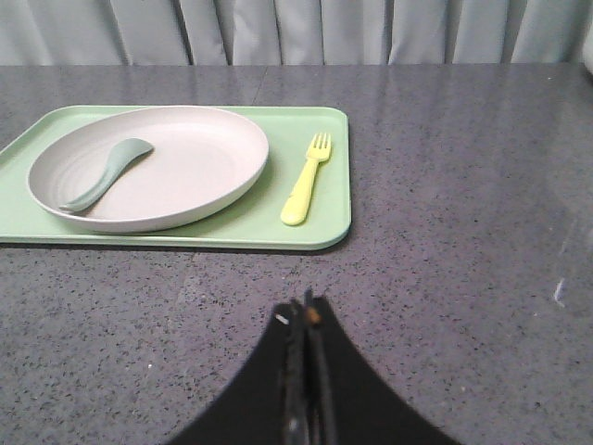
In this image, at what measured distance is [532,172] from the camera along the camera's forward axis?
452 mm

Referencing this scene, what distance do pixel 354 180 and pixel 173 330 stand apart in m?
0.229

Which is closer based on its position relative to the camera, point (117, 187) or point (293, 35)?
point (117, 187)

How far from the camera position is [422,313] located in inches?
12.34

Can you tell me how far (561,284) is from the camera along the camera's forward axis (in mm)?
331

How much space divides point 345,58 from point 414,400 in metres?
0.609

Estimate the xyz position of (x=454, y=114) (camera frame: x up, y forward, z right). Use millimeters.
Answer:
(121, 569, 199)

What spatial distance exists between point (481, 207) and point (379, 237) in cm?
10.4

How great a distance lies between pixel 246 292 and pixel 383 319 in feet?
0.325

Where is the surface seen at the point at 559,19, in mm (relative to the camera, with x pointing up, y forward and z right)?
(286, 681, 394)

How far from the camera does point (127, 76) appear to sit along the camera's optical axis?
71.8 centimetres

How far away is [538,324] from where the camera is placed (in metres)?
0.303

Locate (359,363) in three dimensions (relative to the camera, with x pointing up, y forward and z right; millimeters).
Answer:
(-27, 83, 12)

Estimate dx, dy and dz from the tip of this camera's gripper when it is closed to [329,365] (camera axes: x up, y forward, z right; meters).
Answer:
(0.004, -0.034, 0.003)

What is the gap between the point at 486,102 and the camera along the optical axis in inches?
23.42

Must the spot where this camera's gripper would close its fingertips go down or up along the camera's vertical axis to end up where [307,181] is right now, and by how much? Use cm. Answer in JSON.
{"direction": "up", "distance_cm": 6.1}

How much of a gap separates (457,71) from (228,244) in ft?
1.655

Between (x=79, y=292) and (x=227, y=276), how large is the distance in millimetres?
109

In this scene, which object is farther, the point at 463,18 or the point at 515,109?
the point at 463,18

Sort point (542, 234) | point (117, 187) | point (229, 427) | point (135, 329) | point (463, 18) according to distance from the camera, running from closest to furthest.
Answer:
1. point (229, 427)
2. point (135, 329)
3. point (542, 234)
4. point (117, 187)
5. point (463, 18)

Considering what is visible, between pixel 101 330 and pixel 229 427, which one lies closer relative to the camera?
pixel 229 427

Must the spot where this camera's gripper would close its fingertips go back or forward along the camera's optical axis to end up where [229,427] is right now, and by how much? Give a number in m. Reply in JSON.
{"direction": "back", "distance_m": 0.052}

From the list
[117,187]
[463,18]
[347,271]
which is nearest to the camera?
[347,271]

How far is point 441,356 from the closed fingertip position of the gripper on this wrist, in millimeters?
200

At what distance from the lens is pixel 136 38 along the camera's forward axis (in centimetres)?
74.8

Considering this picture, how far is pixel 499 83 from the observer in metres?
0.645

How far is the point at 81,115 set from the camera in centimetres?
59.4
